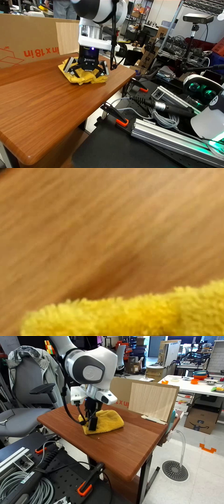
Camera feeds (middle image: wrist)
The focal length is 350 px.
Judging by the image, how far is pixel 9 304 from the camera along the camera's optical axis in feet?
0.492

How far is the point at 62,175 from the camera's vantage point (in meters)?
0.155

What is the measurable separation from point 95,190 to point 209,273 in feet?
0.193

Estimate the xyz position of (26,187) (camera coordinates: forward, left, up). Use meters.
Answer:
(0.157, 0.034, 0.026)

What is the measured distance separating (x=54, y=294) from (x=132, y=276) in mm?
33

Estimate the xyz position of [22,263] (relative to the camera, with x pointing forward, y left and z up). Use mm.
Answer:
(153, 35, -5)

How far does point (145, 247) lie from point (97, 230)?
0.021 m

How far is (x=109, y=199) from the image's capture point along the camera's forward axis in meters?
0.152

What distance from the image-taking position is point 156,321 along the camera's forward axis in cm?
13.3

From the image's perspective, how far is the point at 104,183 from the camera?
0.153m

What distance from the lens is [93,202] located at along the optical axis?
152 mm

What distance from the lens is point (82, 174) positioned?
6.07 inches

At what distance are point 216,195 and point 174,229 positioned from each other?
2.3 centimetres

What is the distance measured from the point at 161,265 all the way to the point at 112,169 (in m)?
0.045

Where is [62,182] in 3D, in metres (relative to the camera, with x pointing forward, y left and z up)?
(0.155, 0.019, 0.028)

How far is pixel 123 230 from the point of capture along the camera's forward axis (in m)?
0.149

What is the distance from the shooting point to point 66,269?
0.151m
